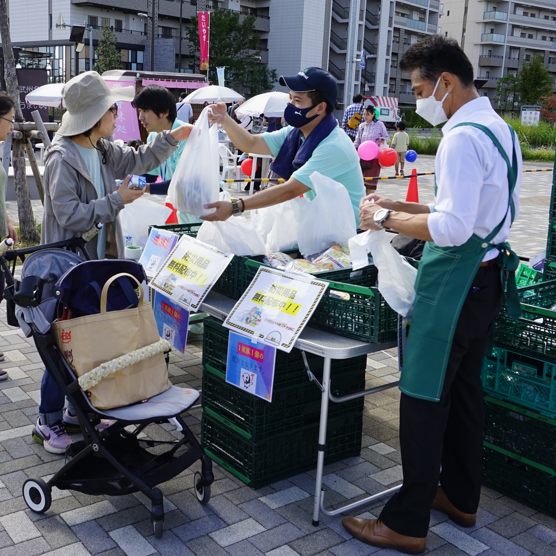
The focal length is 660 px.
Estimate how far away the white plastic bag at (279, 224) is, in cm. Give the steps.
Edges: (250, 217), (301, 217)
Real size ≈ 27.5 cm
Apparent size = 301 − 250 = 51 px
Distance from the camera = focal length × real size ÷ apparent size = 660 × 27.5 ÷ 51 = 355.9 cm
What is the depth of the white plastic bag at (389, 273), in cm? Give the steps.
Edges: (349, 239), (410, 314)
Real size ≈ 39.8 cm
Apparent size = √((410 − 349)² + (314 − 239)²) = 97 px
Distance from the camera = focal length × real size ÷ apparent size = 660 × 39.8 ÷ 97 = 270.8 cm
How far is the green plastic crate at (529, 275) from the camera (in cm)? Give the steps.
Edges: (515, 275), (542, 275)
Real size ≈ 16.6 cm
Apparent size = 542 − 515 = 27 px
Distance from the camera = focal length × real size ÷ apparent size = 660 × 16.6 ÷ 27 = 405.8 cm
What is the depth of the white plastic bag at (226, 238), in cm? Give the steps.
Edges: (197, 238), (259, 235)
Real size ≈ 33.2 cm
Apparent size = √((259 − 197)² + (238 − 235)²) = 62 px
Distance from the camera = focal length × real size ÷ apparent size = 660 × 33.2 ÷ 62 = 353.4 cm
